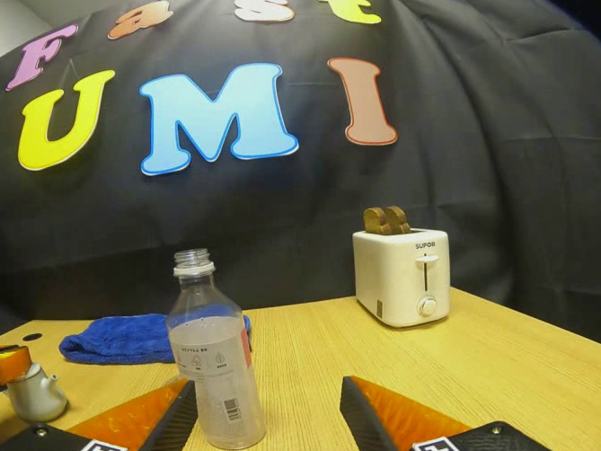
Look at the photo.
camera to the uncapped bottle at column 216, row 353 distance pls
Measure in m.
0.163 metres.
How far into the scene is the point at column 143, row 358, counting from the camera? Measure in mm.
354 millimetres.
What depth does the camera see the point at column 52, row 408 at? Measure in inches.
6.3 inches.
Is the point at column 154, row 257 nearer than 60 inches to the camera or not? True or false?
True.
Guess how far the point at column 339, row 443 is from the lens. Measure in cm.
17.3 centimetres.
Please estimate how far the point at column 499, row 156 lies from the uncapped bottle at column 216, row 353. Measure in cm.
84.6 centimetres.
